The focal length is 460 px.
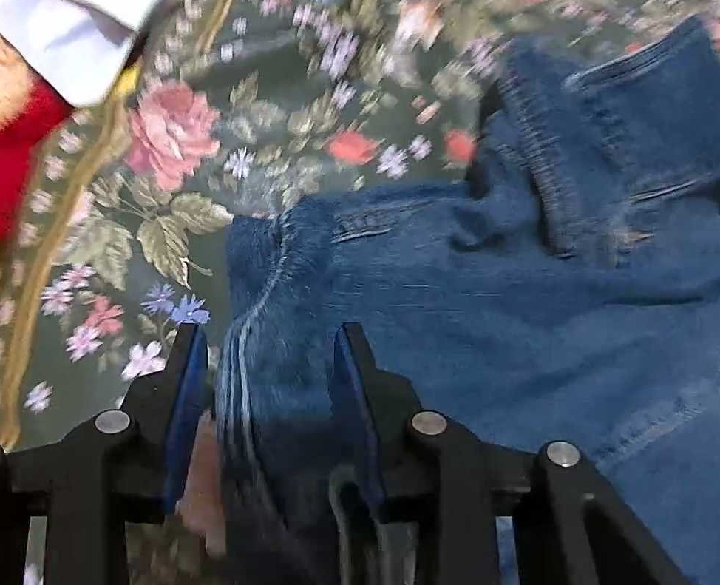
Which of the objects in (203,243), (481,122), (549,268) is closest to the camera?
(203,243)

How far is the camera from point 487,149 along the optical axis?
208 millimetres

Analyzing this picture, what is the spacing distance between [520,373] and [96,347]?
6.60 inches

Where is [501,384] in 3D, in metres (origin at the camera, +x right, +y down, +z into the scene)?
(0.059, 0.039, 0.179)

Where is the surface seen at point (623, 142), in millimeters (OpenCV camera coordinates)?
(152, -74, 213)

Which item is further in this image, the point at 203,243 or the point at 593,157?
the point at 593,157

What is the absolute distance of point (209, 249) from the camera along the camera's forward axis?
0.603ft

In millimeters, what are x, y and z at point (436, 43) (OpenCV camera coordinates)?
(51, -143, 237)

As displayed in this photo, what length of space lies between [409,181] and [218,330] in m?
0.117

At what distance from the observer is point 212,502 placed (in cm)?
13.7

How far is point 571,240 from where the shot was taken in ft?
0.679

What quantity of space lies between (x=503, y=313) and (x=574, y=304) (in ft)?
0.139

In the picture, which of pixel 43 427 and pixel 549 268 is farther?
pixel 549 268

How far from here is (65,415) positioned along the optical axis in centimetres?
13.2

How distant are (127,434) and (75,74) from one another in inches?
11.48

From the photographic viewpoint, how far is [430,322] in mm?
182

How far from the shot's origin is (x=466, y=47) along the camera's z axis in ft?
0.789

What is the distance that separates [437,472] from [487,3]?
11.05 inches

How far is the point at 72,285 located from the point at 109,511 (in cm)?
12.8

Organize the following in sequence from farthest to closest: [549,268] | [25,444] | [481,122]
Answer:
[481,122], [549,268], [25,444]

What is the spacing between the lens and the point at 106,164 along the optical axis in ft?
0.595

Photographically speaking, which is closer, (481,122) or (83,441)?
(83,441)

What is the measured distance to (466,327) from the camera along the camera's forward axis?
0.185m
